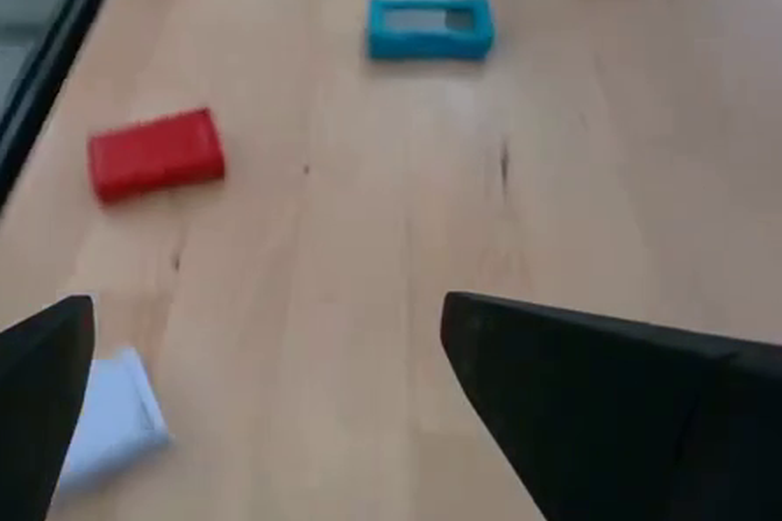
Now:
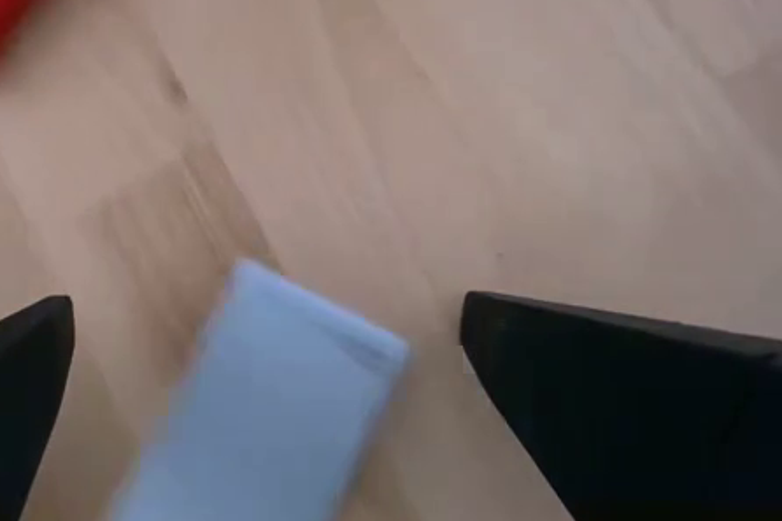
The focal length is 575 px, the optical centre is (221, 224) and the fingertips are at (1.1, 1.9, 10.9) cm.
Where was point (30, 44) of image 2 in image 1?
[135, 206]
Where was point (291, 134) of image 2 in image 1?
[207, 315]
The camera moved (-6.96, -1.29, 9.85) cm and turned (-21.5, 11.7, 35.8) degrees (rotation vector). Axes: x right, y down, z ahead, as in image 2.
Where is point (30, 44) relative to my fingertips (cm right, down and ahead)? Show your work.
In image 1: (135, 206)
Lens distortion: small
Corrected for the turn = (135, 206) rotated by (21.5, -11.7, -35.8) degrees = (-59, 86)
Disparity in x = -59 - 30 = -89 px
Pixels from centre = -59 - 221 = -280 px
Depth = (focal length × move right - pixels from centre × move ahead) / disparity = (575 × (-6.96) - (-280) × 9.85) / (-89) = (-4002 - (-2758)) / (-89) = -1244 / (-89) = 14.0 cm
Right of the camera = (x - centre x) × depth / focal length = (30 - 221) × 14.0 / 575 = -4.7 cm
Down from the camera = (y - centre y) × depth / focal length = (44 - 224) × 14.0 / 575 = -4.4 cm
Offset = (right, down, depth) - fingertips = (-4.7, -4.4, 14.0) - (1.1, 1.9, 10.9) = (-5.8, -6.3, 3.1) cm
Would the fingertips close on that exact spot? no
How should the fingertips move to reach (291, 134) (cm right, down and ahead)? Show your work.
In image 1: (207, 315)
Lens distortion: small
Corrected for the turn = (207, 315) rotated by (21.5, -11.7, -35.8) degrees = (84, 137)
Disparity in x = 84 - 291 = -207 px
Pixels from centre = 84 - 221 = -137 px
Depth = (focal length × move right - pixels from centre × move ahead) / disparity = (575 × (-6.96) - (-137) × 9.85) / (-207) = (-4002 - (-1349.45)) / (-207) = -2652.55 / (-207) = 12.8 cm
Right of the camera = (x - centre x) × depth / focal length = (291 - 221) × 12.8 / 575 = 1.6 cm
Down from the camera = (y - centre y) × depth / focal length = (134 - 224) × 12.8 / 575 = -2.0 cm
Offset = (right, down, depth) - fingertips = (1.6, -2.0, 12.8) - (1.1, 1.9, 10.9) = (0.5, -3.9, 1.9) cm
Would the fingertips close on that exact spot? no
